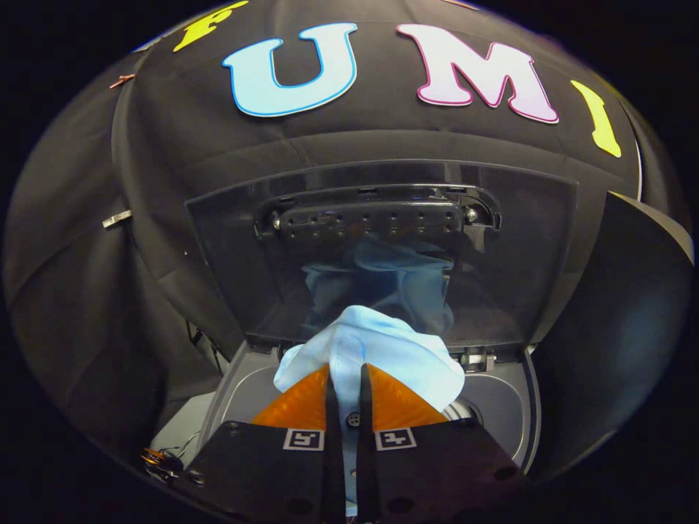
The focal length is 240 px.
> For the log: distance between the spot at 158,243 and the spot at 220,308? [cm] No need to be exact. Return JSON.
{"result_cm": 36}
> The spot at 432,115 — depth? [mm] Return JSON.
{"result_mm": 370}
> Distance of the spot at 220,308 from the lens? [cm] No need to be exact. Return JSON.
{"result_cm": 77}
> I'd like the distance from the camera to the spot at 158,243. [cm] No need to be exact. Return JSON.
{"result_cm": 63}
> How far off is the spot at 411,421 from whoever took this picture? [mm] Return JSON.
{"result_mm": 72}
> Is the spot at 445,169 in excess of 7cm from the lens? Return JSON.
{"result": true}
